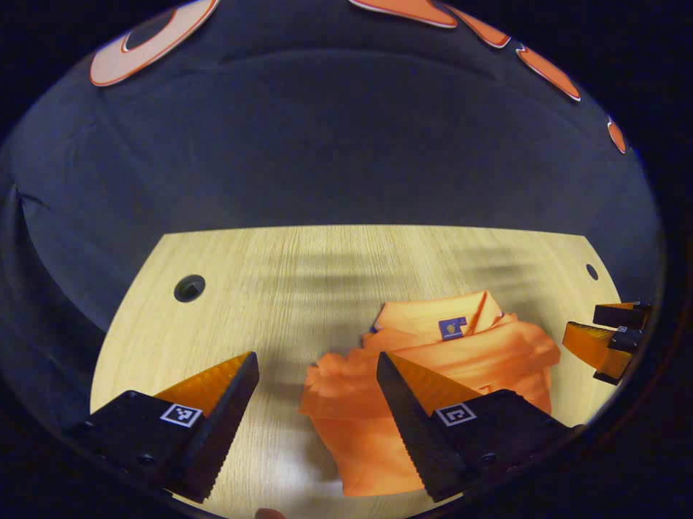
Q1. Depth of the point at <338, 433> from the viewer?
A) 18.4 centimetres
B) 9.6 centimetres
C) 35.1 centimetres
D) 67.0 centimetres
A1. A

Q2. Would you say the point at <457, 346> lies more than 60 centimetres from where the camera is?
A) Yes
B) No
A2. B

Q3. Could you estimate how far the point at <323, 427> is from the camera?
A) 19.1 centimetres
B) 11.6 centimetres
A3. A

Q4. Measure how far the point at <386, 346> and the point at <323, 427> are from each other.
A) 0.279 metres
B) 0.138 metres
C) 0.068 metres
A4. B

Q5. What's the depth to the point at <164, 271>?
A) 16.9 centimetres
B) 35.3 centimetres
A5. B

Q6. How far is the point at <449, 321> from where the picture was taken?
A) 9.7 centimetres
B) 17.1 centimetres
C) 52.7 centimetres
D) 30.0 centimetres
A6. D

